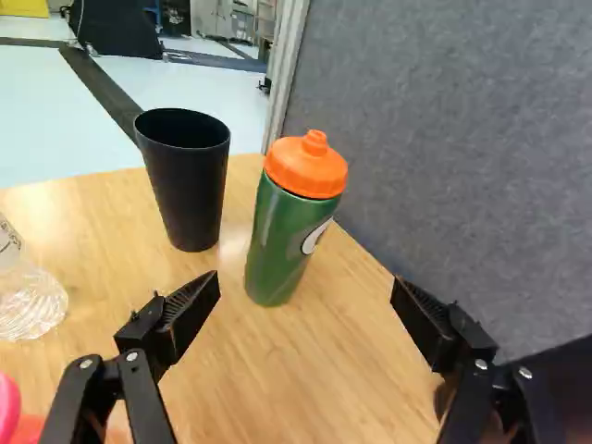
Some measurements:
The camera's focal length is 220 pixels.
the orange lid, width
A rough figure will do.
2 inches
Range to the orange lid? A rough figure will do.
6 inches
